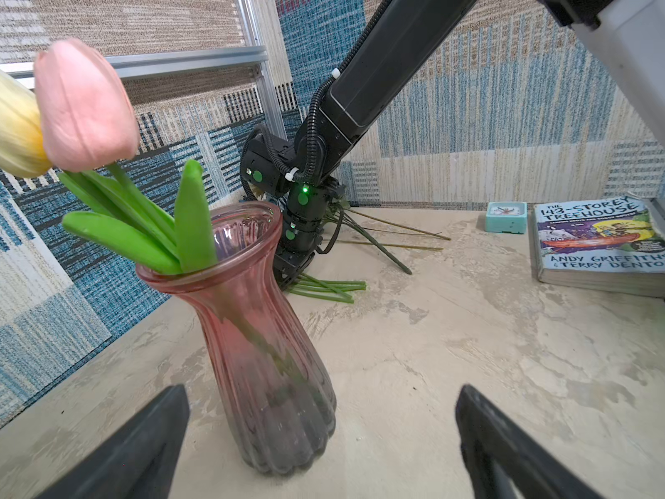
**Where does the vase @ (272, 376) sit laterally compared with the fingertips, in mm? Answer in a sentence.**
The lateral move that lines the hand up with the vase @ (272, 376) is 34mm to the left.

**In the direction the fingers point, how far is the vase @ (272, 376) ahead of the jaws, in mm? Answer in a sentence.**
Looking down the gripper's axis, the fingertips are behind the vase @ (272, 376) by 86mm.

